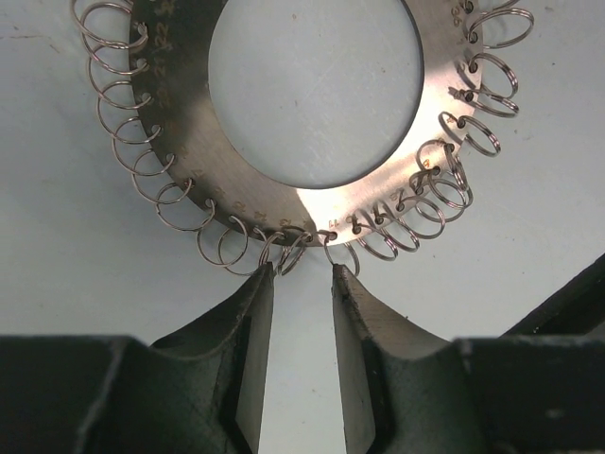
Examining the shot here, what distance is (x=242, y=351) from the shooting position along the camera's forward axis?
0.083m

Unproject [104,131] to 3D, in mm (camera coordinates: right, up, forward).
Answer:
(-76, 37, 139)

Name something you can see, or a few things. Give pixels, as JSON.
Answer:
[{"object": "keyring", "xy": [180, 113]}]

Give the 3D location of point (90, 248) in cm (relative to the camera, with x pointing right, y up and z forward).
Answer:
(-9.0, -0.8, 15.3)

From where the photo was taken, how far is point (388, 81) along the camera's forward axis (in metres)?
0.152

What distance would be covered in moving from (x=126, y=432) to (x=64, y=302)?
0.487 feet

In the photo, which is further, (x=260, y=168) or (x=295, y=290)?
(x=295, y=290)

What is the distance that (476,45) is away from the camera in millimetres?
153

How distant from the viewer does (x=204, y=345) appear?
0.072 meters

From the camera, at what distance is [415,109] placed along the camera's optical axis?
15.8cm

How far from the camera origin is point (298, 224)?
165 millimetres

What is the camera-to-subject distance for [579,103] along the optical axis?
17.2 cm

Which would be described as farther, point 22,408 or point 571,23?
point 571,23

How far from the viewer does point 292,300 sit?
0.180 meters

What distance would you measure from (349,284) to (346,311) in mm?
15

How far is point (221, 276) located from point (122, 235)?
1.78 inches

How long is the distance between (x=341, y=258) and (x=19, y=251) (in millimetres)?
136

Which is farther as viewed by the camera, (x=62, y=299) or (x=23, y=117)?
(x=62, y=299)
